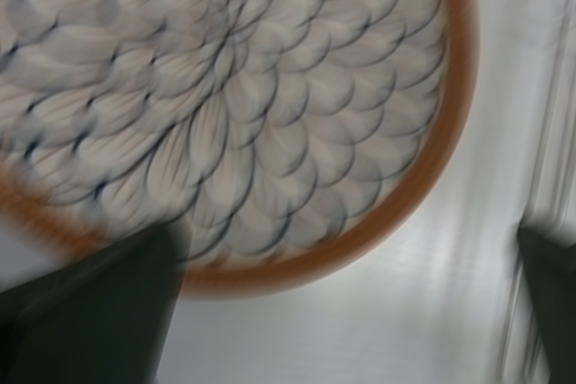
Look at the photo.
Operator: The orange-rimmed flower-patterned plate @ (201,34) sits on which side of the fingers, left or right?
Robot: left
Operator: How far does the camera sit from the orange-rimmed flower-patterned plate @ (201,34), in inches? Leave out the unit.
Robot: 9.0
